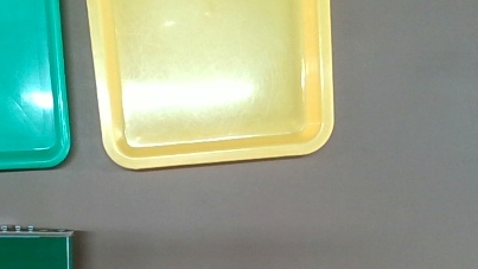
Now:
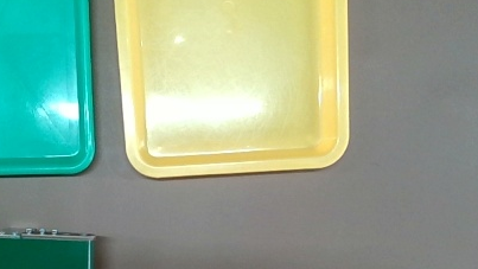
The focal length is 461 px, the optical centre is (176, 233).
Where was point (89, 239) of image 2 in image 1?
[67, 235]
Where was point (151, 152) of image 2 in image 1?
[129, 142]
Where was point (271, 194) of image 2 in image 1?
[255, 183]
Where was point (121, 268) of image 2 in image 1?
[103, 263]
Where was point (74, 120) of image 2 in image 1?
[48, 111]
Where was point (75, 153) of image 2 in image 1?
[51, 146]
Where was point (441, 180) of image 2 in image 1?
[430, 163]
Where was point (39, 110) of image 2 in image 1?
[12, 102]
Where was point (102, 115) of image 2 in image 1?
[78, 105]
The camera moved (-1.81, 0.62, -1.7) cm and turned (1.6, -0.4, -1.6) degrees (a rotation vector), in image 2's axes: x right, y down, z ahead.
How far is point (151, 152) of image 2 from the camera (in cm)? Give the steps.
In image 1: (129, 142)
Lens distortion: small
Corrected for the turn = (129, 142) rotated by (-1.6, 0.4, 1.6) degrees = (135, 154)
Shift in x = 135 - 151 = -16 px
Pixels from centre = 135 - 176 = -41 px
Depth = (focal length * move right - pixels from centre * move ahead) / shift = (461 * (-1.81) - (-41) * (-1.7)) / (-16) = (-834.41 - 69.7) / (-16) = -904.11 / (-16) = 56.5 cm
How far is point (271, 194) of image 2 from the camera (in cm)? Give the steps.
In image 1: (255, 183)
Lens distortion: small
Corrected for the turn = (255, 183) rotated by (-1.6, 0.4, 1.6) degrees = (259, 198)
Shift in x = 259 - 271 = -12 px
Pixels from centre = 259 - 176 = 83 px
Depth = (focal length * move right - pixels from centre * move ahead) / shift = (461 * (-1.81) - 83 * (-1.7)) / (-12) = (-834.41 - (-141.1)) / (-12) = -693.31 / (-12) = 57.8 cm
